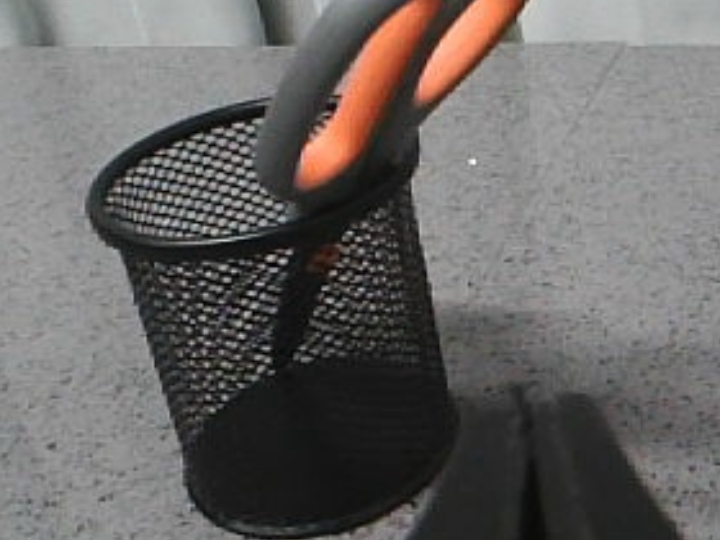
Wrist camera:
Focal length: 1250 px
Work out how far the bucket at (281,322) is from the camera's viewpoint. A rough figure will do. 325 mm
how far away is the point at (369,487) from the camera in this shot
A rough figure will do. 356 mm
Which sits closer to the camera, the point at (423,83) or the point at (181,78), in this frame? the point at (423,83)
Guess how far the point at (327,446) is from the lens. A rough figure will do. 348 mm
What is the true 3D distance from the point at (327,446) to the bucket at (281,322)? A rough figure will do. 43 mm
